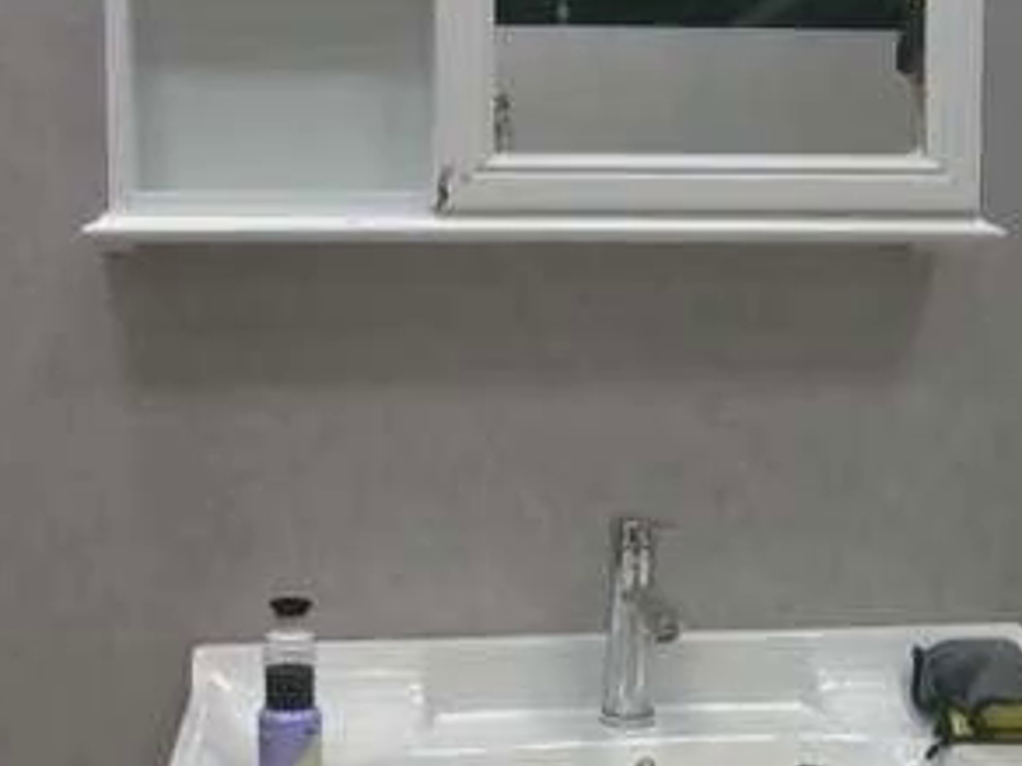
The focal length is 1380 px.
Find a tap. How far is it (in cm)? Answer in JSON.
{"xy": [638, 617], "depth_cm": 122.0}
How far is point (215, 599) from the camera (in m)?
1.300
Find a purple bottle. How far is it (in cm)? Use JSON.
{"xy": [288, 732], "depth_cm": 93.6}
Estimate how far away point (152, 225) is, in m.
1.141
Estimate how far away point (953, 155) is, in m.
1.199
